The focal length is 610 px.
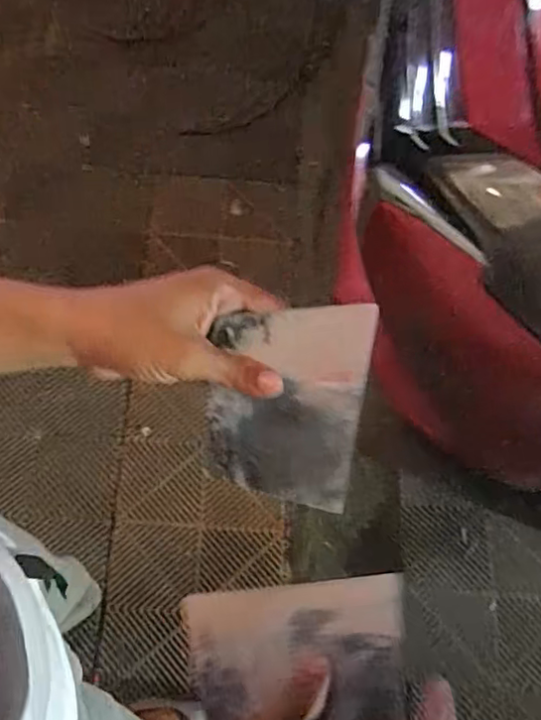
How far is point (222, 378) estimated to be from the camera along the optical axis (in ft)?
1.241

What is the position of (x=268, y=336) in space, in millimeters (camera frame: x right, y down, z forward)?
(-2, -13, 396)

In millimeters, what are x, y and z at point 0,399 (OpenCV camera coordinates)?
(-649, 97, 1426)

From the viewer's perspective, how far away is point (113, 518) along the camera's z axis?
4.595 ft

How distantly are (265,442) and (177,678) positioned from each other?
105.9 centimetres

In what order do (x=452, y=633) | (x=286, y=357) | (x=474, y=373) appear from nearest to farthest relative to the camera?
1. (x=286, y=357)
2. (x=474, y=373)
3. (x=452, y=633)

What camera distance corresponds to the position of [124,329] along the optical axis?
1.185ft

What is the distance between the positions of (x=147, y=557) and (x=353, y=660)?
1.090m

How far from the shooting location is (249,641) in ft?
1.259

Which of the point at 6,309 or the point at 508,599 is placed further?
the point at 508,599

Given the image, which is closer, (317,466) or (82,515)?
(317,466)

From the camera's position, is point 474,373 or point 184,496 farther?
point 184,496

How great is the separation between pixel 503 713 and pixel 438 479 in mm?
509

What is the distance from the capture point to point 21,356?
374 mm

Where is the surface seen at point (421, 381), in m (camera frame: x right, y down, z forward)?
(0.303, 0.049, 1.271)

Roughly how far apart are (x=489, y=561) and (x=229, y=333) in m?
1.204

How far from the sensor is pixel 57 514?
1.395 metres

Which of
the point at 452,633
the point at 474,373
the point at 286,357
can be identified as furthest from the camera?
the point at 452,633

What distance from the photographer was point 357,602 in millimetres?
391

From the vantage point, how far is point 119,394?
4.795 feet

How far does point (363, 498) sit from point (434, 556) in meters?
0.205

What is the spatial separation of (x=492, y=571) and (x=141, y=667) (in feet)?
2.642

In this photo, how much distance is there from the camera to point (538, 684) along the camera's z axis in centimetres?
128.9
